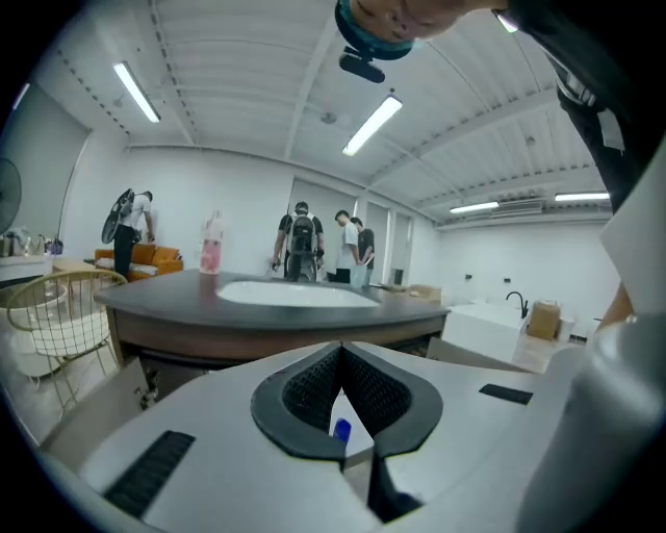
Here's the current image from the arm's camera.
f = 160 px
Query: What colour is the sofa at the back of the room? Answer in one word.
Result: Orange
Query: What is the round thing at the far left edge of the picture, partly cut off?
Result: A fan
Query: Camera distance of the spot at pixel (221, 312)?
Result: 188 millimeters.
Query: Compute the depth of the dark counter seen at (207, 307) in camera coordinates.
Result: 191 millimeters.
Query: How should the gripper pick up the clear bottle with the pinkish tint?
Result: Grip it gently around the middle and keep it upright, in case it's open or squashes easily.
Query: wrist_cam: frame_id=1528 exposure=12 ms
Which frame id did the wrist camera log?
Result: The wrist camera logged frame id 1528.
